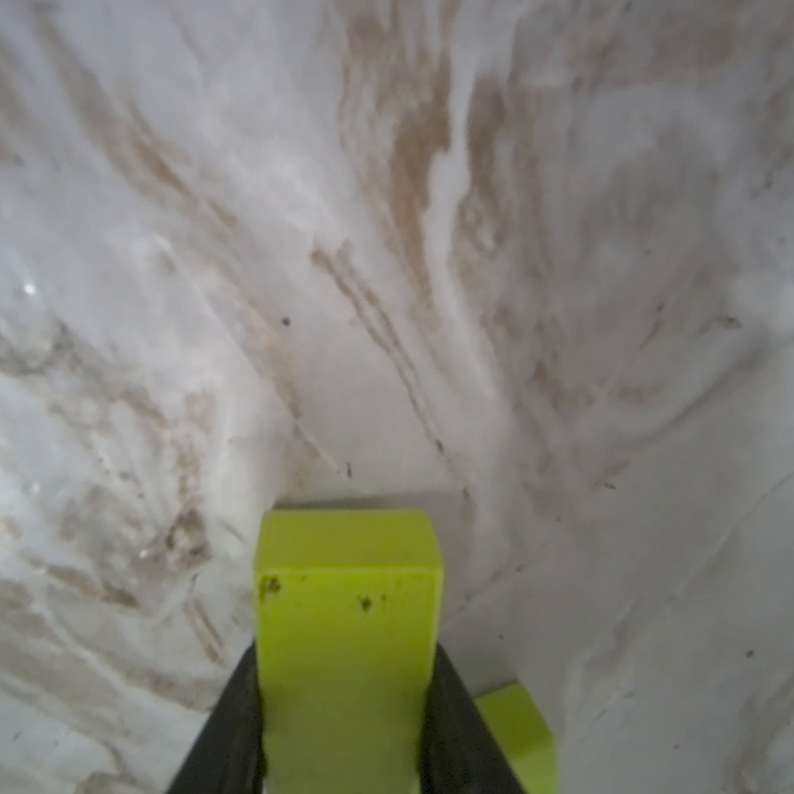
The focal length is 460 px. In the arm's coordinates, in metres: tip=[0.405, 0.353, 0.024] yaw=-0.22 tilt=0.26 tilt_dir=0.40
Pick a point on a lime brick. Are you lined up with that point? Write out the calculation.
Lime brick: at (350, 627)
Spot straight below the gripper: (348, 669)
Offset right in the image: about -0.003 m
Offset up in the image: about 0.024 m
Image right, in the arm's axes = (cos(yaw), sin(yaw)) = (cos(-0.22), sin(-0.22)) = (0.976, -0.218)
Image up, in the arm's axes = (-sin(yaw), cos(yaw)) = (0.218, 0.976)
Move = offset right * image right + offset up * image up = -0.003 * (0.976, -0.218) + 0.024 * (0.218, 0.976) = (0.002, 0.024) m
New position = tip + move = (0.405, 0.353) + (0.002, 0.024) = (0.407, 0.377) m
Distance to move = sqrt(0.002^2 + 0.024^2) = 0.024 m
Lined up (within 0.02 m)? 0.024 >= 0.02, so no
